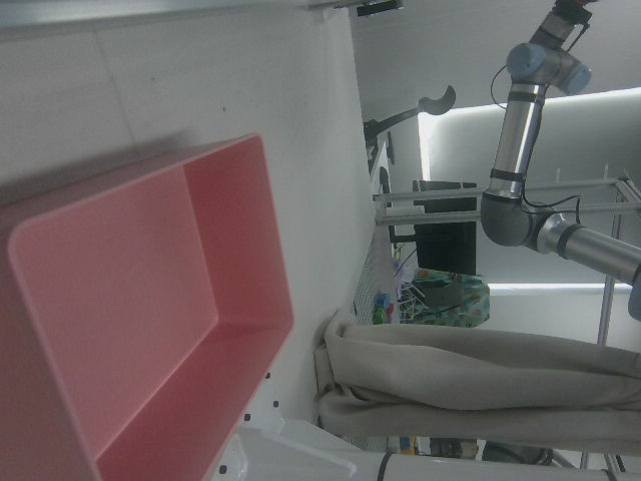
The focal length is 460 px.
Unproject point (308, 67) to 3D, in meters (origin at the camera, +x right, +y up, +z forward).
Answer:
(-0.031, 0.382, 1.033)

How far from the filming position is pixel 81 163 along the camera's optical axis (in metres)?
0.391

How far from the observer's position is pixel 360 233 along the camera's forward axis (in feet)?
4.884

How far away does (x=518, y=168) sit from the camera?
3.699 ft

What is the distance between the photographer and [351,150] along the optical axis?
4.619ft

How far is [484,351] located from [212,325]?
2.065 ft

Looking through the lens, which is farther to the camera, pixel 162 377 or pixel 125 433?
pixel 162 377

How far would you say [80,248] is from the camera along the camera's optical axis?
1.266 ft

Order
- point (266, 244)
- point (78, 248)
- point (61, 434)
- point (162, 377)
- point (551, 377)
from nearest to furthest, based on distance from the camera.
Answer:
point (61, 434)
point (78, 248)
point (162, 377)
point (266, 244)
point (551, 377)

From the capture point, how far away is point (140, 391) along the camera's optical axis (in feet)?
1.475

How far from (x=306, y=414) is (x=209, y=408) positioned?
0.515 meters

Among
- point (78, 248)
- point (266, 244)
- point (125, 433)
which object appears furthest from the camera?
point (266, 244)

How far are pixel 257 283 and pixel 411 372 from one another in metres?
0.482

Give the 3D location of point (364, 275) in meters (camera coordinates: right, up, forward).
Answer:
(0.136, -0.121, 1.516)

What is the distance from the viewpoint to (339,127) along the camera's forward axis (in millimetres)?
1279

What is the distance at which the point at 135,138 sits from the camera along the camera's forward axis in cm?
46.0

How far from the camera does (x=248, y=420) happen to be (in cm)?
64.1

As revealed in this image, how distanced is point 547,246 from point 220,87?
3.032 feet

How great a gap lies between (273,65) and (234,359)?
0.542 meters

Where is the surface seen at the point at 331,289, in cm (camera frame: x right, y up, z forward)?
(2.0, -12.4, 112.9)

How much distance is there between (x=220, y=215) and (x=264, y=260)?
73mm

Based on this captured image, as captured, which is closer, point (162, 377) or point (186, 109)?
point (162, 377)

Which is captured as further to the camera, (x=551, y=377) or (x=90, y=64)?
(x=551, y=377)
